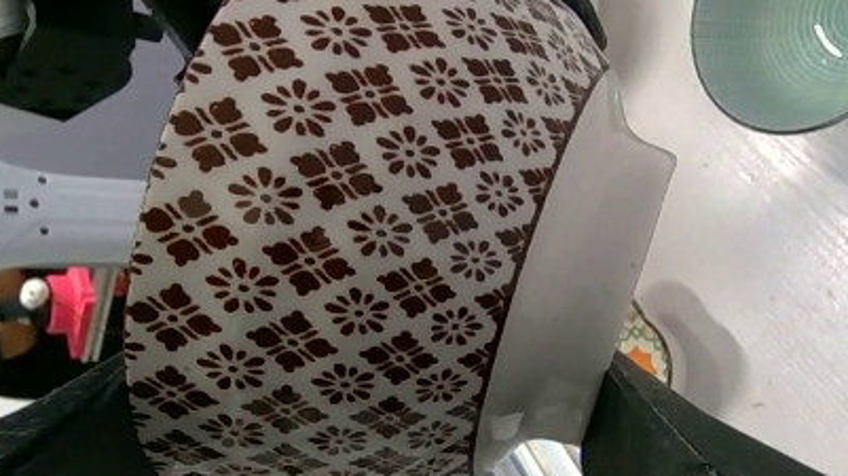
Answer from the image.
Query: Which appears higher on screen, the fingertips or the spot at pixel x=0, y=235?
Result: the spot at pixel x=0, y=235
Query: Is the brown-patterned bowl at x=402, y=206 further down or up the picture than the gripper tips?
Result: up
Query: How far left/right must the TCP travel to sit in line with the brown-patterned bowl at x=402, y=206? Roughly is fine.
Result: right: 5 mm
